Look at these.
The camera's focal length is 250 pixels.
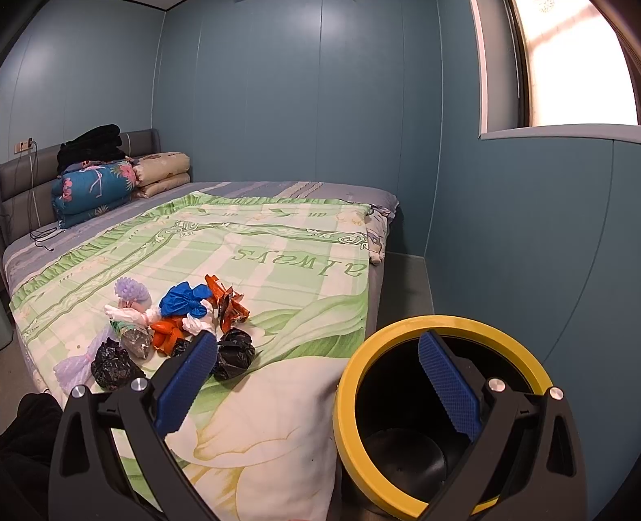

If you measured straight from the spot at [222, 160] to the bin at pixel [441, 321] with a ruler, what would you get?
2.11 m
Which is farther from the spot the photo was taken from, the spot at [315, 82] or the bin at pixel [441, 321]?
the spot at [315, 82]
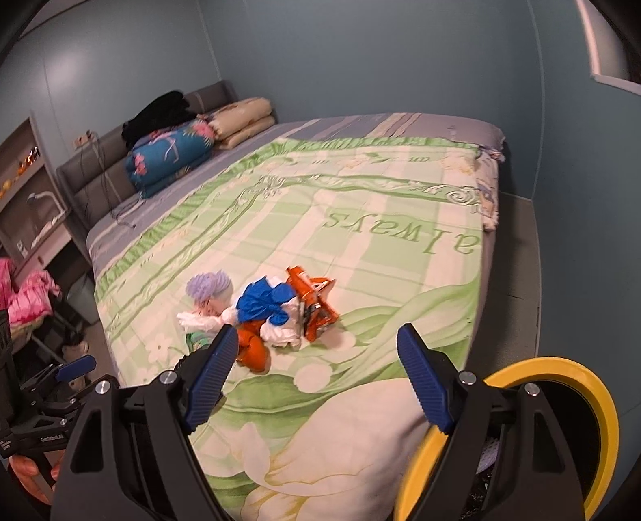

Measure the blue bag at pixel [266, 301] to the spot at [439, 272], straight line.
0.28 m
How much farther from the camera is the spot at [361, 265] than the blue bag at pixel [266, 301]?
0.09 m
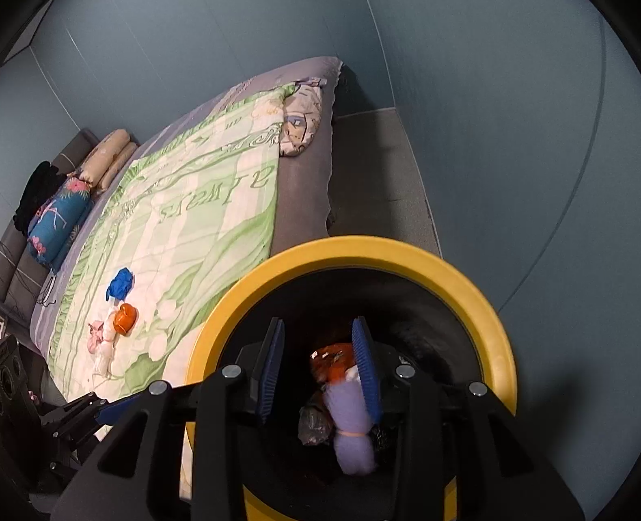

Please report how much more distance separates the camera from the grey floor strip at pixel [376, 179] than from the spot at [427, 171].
0.22 m
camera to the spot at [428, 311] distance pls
0.20 m
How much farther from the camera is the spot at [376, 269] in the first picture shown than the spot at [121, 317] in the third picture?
0.30 m
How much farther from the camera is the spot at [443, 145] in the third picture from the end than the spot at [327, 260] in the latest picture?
1.12 m
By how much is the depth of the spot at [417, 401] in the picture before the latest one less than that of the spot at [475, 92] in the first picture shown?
0.44 m
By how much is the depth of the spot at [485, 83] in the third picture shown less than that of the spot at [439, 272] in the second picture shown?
0.19 m
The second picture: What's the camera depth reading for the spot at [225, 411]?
0.28 m
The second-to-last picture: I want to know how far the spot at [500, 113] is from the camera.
0.97 m
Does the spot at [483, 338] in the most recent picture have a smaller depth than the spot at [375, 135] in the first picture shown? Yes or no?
yes
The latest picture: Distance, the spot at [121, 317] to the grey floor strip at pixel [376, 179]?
1.04 m
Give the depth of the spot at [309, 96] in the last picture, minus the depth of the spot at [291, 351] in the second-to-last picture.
0.36 m
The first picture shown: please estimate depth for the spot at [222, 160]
1.91 m
